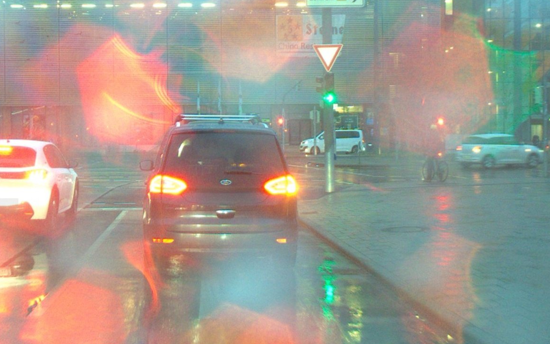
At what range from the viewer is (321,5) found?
838 inches

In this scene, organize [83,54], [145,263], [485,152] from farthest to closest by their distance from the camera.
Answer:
[83,54]
[485,152]
[145,263]

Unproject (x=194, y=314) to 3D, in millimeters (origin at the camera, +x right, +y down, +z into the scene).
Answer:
(-851, 1436, 8084)

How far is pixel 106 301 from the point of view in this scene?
7809 mm

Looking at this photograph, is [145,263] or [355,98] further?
[355,98]

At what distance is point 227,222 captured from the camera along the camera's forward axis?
8.25m

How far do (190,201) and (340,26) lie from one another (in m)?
69.8

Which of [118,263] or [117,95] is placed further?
[117,95]

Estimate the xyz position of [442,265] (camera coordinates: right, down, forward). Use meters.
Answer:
(1.94, 1.03, 9.05)

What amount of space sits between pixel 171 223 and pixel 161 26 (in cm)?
6899

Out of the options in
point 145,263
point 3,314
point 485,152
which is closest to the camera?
point 145,263

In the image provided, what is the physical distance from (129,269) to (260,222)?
148cm

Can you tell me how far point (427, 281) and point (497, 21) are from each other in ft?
45.8

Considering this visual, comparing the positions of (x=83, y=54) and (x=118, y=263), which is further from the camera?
(x=83, y=54)

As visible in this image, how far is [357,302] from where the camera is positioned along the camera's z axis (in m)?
8.21

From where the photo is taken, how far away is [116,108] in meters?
75.1

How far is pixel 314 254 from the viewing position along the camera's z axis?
8315 mm

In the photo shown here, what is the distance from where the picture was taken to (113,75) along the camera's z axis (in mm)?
74559

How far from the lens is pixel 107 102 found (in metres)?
74.6

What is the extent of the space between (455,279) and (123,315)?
3538 millimetres

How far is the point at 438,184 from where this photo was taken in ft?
70.3

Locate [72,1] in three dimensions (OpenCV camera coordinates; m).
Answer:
(-20.01, -15.99, 73.77)

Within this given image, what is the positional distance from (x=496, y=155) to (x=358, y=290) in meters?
27.9
